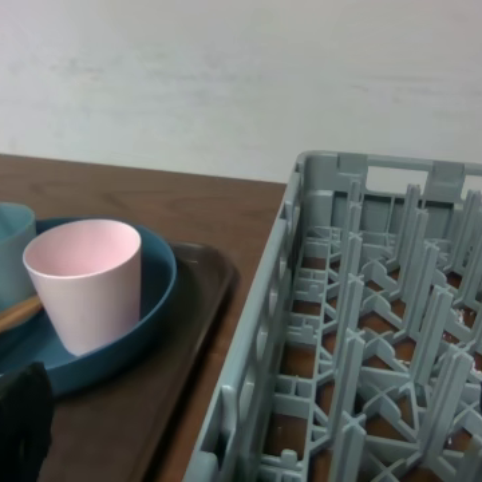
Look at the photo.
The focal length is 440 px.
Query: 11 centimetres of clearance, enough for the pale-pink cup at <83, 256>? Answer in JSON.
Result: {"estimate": true}
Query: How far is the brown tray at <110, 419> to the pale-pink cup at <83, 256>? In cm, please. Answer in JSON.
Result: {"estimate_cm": 11.8}
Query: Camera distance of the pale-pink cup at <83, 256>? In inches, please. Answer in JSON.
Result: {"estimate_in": 12.8}
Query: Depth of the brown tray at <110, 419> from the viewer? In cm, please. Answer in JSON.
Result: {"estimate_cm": 28.3}
